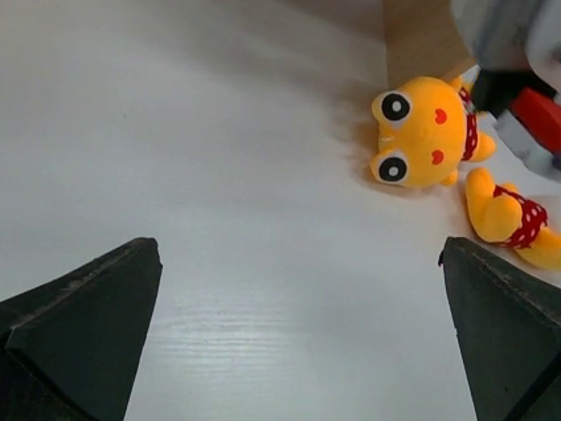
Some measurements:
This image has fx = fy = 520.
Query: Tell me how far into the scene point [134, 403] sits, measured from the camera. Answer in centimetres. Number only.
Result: 34.4
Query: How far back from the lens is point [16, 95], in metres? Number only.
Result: 0.369
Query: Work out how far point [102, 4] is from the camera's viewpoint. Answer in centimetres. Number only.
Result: 43.3
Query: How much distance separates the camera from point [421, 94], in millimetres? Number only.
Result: 507
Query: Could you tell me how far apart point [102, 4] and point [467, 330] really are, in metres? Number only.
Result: 0.415
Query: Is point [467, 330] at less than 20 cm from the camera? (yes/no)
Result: yes
